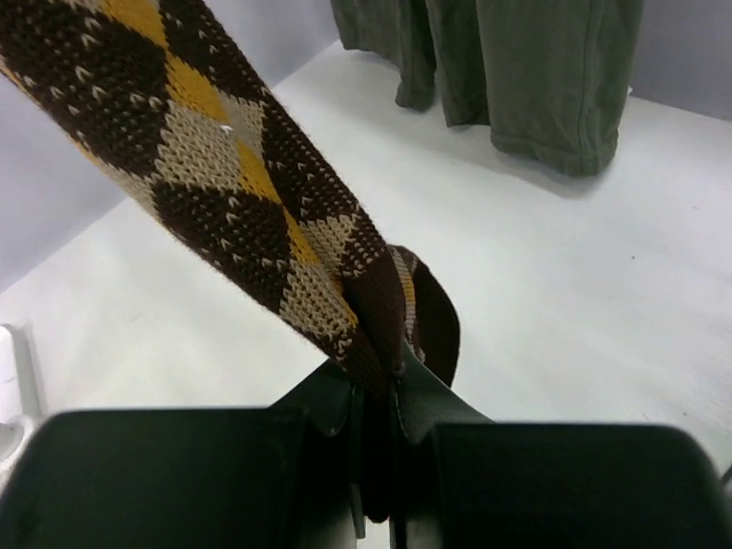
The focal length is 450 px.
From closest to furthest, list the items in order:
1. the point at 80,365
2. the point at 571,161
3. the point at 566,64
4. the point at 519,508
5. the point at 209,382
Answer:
the point at 519,508, the point at 566,64, the point at 571,161, the point at 209,382, the point at 80,365

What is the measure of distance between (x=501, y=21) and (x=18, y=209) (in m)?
0.648

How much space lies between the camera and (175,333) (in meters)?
0.453

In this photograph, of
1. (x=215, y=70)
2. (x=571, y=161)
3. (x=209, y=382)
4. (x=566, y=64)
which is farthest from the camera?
(x=209, y=382)

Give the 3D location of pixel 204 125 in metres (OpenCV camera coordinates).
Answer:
(-0.028, -0.025, 0.073)

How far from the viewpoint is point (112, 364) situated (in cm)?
45.6

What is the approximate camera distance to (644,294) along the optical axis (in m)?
0.317

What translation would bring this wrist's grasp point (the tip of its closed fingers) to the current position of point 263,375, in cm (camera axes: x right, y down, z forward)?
(-9.5, 6.8, 23.7)

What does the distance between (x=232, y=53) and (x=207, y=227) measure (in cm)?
3.4

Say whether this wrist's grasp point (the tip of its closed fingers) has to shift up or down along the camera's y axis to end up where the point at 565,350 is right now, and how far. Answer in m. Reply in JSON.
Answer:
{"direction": "down", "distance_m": 0.034}

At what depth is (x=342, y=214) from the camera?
0.287 ft

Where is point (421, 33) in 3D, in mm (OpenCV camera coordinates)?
(51, -247, 455)

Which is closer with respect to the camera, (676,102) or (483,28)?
(483,28)

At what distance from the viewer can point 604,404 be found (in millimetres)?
285

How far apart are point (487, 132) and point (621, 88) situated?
15.2cm

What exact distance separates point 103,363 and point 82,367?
0.093 feet

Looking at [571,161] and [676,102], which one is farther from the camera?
[676,102]

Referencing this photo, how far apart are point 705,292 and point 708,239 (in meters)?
0.047

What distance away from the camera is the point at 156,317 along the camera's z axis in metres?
0.477

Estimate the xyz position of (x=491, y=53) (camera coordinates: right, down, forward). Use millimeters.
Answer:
(94, -175, 350)

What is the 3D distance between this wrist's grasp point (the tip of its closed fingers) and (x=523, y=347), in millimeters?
210

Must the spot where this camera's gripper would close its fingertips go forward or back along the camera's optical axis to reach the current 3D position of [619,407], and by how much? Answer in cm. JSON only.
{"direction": "forward", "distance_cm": 13.2}

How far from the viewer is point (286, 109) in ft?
2.125

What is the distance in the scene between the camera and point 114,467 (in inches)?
1.27

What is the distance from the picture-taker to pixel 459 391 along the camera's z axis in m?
0.322

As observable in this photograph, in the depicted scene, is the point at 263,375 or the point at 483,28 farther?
the point at 263,375

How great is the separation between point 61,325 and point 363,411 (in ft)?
1.893
